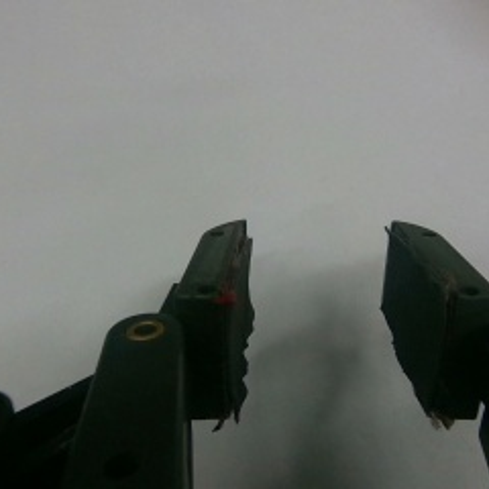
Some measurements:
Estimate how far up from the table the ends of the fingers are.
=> The drop is 0.8 in.
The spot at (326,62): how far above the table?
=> It's 0.0 in up.
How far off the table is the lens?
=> It's 4.5 in up.
